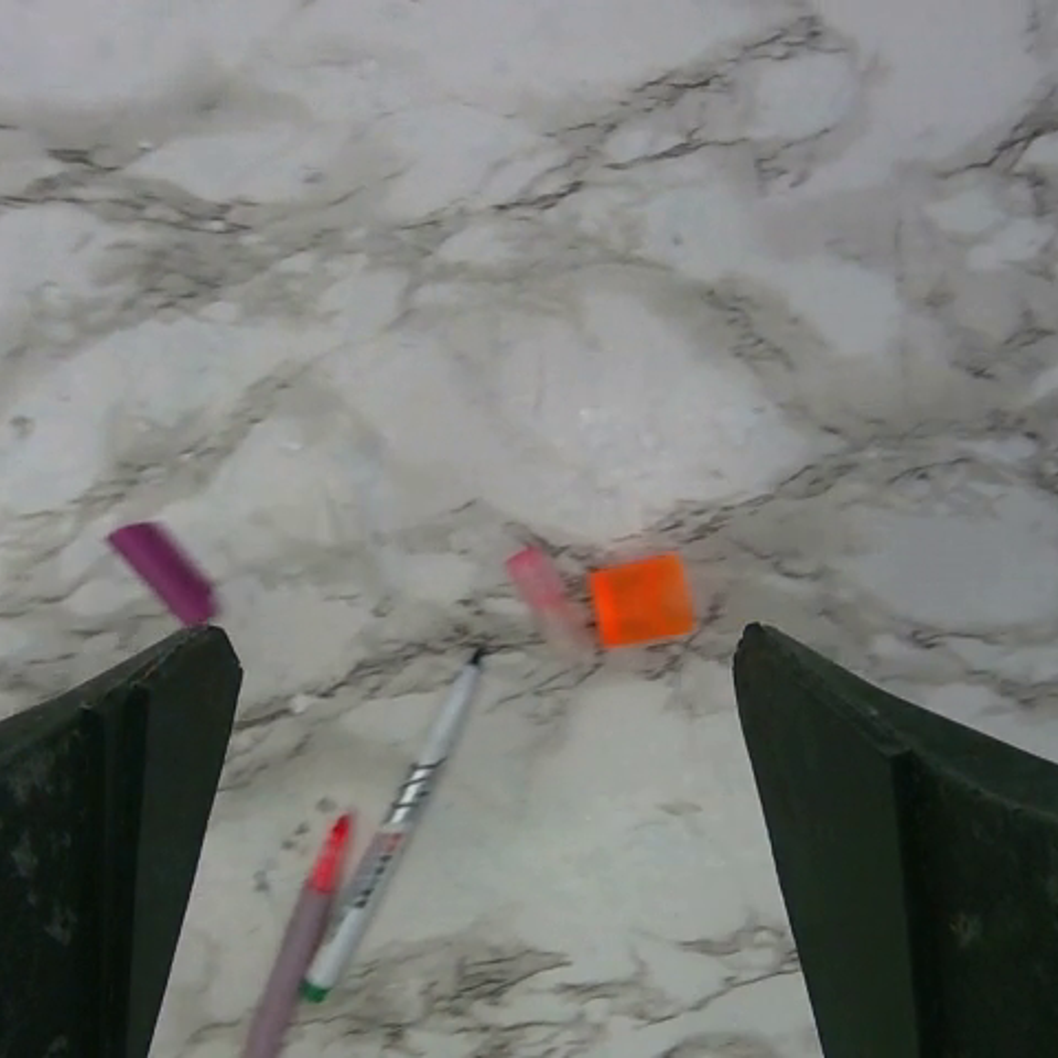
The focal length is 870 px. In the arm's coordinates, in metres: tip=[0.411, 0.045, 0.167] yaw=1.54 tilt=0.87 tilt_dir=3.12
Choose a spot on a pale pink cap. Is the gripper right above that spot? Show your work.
Pale pink cap: at (543, 591)
Going straight down, the gripper lands at: (504, 594)
Offset right in the picture ≈ 0.013 m
Offset up in the picture ≈ 0.001 m
Picture right, in the arm's axes = (cos(yaw), sin(yaw)) = (cos(1.54), sin(1.54)) = (0.031, 1.000)
Picture up, in the arm's axes = (-sin(yaw), cos(yaw)) = (-1.000, 0.031)
Move = offset right × picture right + offset up × picture up = 0.013 × (0.031, 1.000) + 0.001 × (-1.000, 0.031) = (-0.001, 0.013) m
New position = tip + move = (0.411, 0.045) + (-0.001, 0.013) = (0.410, 0.058) m
Distance to move = √((-0.001)² + 0.013²) = 0.013 m
Lined up (within 0.02 m)? 0.013 < 0.02, so yes
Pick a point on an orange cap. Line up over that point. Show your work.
Orange cap: at (642, 598)
Going straight down, the gripper lands at: (504, 594)
Offset right in the picture ≈ 0.045 m
Offset up in the picture ≈ -0.001 m
Picture right, in the arm's axes = (cos(yaw), sin(yaw)) = (cos(1.54), sin(1.54)) = (0.031, 1.000)
Picture up, in the arm's axes = (-sin(yaw), cos(yaw)) = (-1.000, 0.031)
Move = offset right × picture right + offset up × picture up = 0.045 × (0.031, 1.000) + (-0.001) × (-1.000, 0.031) = (0.002, 0.045) m
New position = tip + move = (0.411, 0.045) + (0.002, 0.045) = (0.413, 0.090) m
Distance to move = √(0.002² + 0.045²) = 0.045 m
Already lined up (within 0.02 m)? 0.045 ≥ 0.02, so no
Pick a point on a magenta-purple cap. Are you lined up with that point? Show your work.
Magenta-purple cap: at (162, 571)
Going straight down, the gripper lands at: (504, 594)
Offset right in the picture ≈ -0.114 m
Offset up in the picture ≈ 0.010 m
Picture right, in the arm's axes = (cos(yaw), sin(yaw)) = (cos(1.54), sin(1.54)) = (0.031, 1.000)
Picture up, in the arm's axes = (-sin(yaw), cos(yaw)) = (-1.000, 0.031)
Move = offset right × picture right + offset up × picture up = -0.114 × (0.031, 1.000) + 0.010 × (-1.000, 0.031) = (-0.014, -0.114) m
New position = tip + move = (0.411, 0.045) + (-0.014, -0.114) = (0.397, -0.069) m
Distance to move = √((-0.014)² + (-0.114)²) = 0.115 m
Lined up (within 0.02 m)? 0.115 ≥ 0.02, so no
